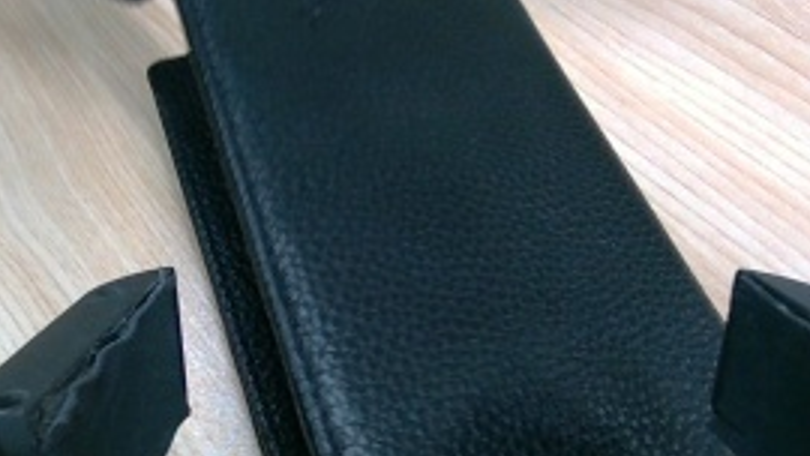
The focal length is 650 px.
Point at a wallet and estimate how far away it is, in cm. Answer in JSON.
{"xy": [475, 325], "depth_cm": 9.6}
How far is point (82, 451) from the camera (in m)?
0.07
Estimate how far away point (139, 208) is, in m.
0.15
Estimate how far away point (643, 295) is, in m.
0.11
